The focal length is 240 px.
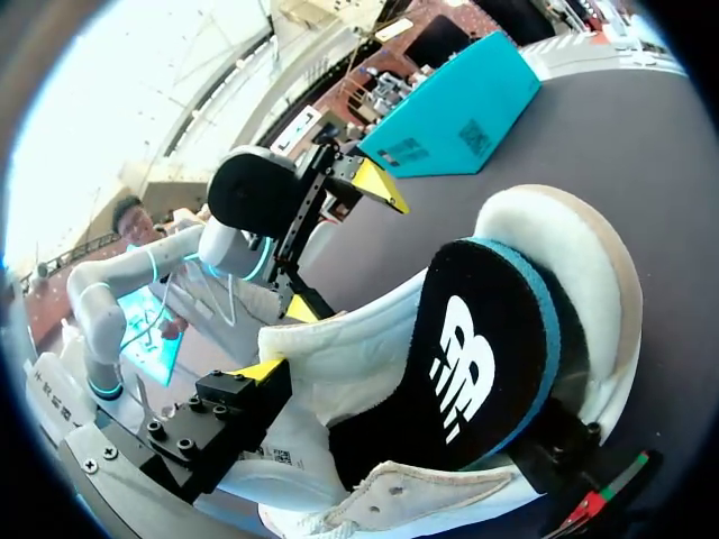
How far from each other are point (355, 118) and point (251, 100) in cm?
313.7

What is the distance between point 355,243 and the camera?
0.566 meters

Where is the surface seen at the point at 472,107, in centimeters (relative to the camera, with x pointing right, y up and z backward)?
(13.8, 24.1, -25.2)

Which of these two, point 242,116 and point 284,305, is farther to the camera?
point 242,116

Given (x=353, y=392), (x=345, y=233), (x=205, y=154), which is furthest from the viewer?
(x=205, y=154)

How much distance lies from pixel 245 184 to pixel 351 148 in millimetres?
1635

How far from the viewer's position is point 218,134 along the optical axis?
4521 millimetres

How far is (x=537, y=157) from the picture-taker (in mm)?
203

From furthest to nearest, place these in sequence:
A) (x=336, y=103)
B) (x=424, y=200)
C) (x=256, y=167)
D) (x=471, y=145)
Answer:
(x=336, y=103), (x=424, y=200), (x=471, y=145), (x=256, y=167)

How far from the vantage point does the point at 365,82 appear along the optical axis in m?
5.120

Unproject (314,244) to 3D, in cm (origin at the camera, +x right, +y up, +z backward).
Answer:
(-34.3, 18.1, -129.2)

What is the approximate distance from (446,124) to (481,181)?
3.57 inches

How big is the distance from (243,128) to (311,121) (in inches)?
81.54

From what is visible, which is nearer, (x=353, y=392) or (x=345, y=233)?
(x=353, y=392)

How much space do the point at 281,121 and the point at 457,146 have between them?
755.2cm

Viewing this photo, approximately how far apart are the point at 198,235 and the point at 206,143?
21.502 feet

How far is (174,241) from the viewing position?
477mm

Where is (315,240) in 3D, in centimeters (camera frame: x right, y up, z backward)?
(-33.6, 19.9, -128.7)

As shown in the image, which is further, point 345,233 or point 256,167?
point 345,233

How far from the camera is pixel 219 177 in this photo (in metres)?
0.150

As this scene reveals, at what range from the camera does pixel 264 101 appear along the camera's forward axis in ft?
15.503

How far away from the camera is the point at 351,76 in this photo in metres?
5.069

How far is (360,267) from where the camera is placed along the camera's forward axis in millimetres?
445
